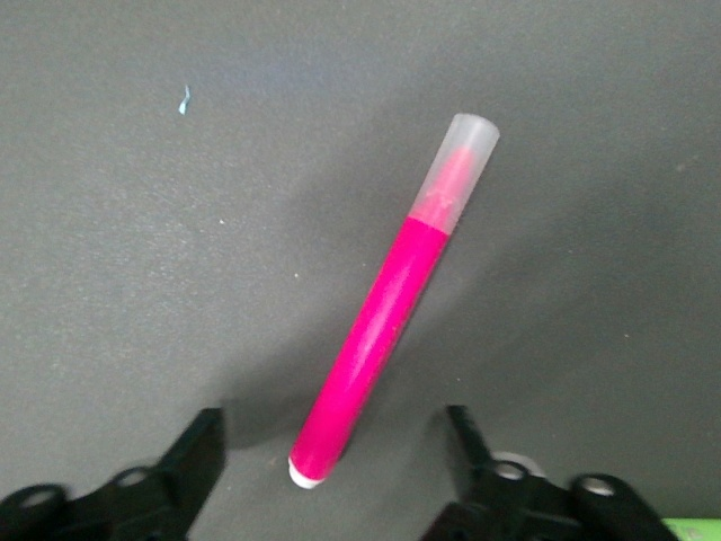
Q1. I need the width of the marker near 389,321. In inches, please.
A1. 0.6

